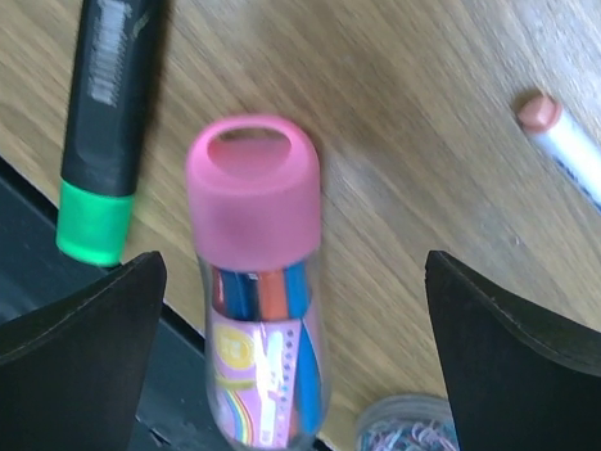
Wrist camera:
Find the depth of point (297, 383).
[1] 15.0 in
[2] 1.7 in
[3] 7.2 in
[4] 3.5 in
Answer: [3]
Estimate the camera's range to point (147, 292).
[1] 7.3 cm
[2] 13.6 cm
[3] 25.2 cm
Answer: [2]
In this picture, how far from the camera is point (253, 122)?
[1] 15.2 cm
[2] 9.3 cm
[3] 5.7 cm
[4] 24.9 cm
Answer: [1]
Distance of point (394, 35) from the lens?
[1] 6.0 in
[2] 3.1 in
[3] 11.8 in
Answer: [1]
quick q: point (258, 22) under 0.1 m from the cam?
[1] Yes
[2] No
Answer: [2]
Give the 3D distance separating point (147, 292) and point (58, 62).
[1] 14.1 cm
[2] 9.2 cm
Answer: [2]
